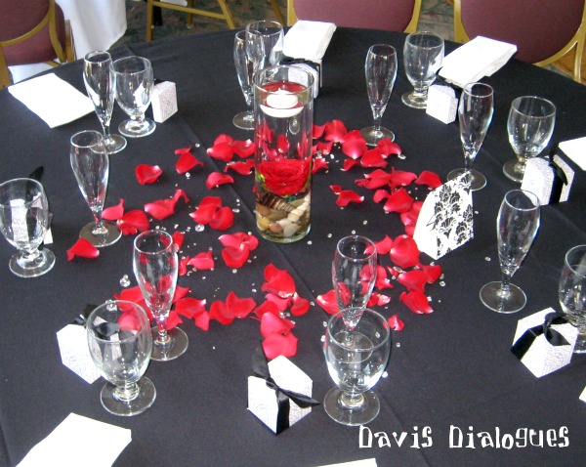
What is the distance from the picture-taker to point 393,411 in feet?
3.81

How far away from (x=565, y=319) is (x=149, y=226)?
2.72 feet

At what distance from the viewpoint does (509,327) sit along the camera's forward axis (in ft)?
4.31

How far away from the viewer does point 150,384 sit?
1.20m

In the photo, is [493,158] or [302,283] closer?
[302,283]

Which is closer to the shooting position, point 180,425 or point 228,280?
point 180,425

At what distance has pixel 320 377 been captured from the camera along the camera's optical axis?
1.22 m

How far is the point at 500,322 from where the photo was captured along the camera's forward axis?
4.34 feet

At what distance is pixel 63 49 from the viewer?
2.89 metres

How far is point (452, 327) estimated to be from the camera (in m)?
1.31

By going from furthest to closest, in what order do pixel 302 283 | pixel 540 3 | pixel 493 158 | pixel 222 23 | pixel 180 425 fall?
pixel 222 23
pixel 540 3
pixel 493 158
pixel 302 283
pixel 180 425

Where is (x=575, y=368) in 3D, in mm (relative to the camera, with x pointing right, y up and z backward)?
(480, -230, -1244)

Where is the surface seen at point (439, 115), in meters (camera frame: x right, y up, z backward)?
(0.37, 0.30, -1.86)

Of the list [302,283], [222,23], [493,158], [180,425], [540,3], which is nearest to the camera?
[180,425]

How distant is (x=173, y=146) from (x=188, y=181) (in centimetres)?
15

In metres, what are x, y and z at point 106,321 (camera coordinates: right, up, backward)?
(-0.30, -0.14, -1.20)

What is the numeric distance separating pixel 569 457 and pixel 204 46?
5.05 ft

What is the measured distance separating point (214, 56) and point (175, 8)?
1.63 m

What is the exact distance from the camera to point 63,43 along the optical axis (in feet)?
9.49

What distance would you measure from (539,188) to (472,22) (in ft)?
3.85

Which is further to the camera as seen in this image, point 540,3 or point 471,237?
point 540,3

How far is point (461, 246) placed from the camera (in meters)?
1.50

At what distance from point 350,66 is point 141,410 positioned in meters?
1.26
